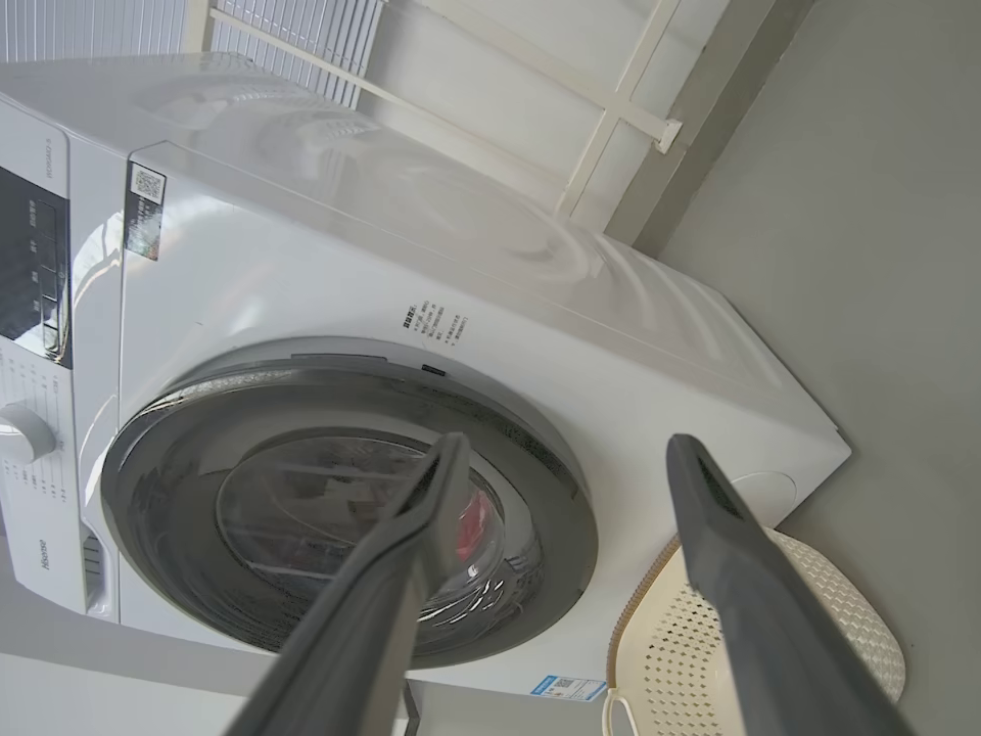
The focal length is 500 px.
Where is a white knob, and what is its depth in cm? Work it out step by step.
Location: (20, 432)
Edges: (6, 406), (33, 460)
Span in pixels = √((33 - 6)² + (460 - 406)²) = 60 px
True span ≈ 5.5 cm
Distance = focal length × true span / span in pixels = 500 × 5.5 / 60 = 45.8 cm
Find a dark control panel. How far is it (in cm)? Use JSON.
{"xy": [15, 267], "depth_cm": 36.8}
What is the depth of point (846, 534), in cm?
55.8
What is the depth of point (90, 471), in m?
0.49
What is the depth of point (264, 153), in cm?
42.9
